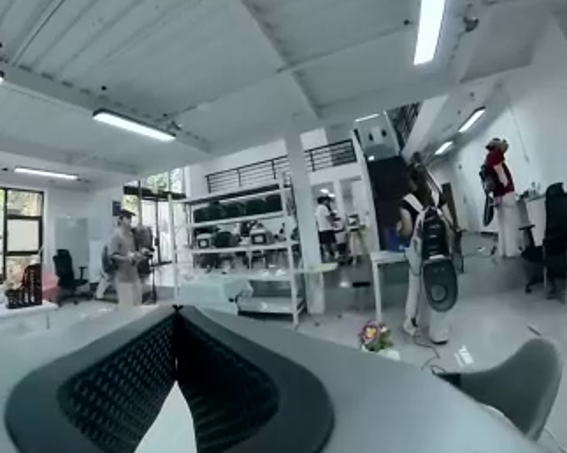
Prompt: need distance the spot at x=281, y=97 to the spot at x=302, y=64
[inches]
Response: 44in

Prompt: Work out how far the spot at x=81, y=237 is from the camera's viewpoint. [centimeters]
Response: 446cm

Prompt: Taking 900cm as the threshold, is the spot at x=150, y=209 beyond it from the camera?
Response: no

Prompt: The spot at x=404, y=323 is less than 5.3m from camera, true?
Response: yes

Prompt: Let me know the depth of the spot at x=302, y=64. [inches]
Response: 89in

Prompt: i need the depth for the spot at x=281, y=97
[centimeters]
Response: 335cm

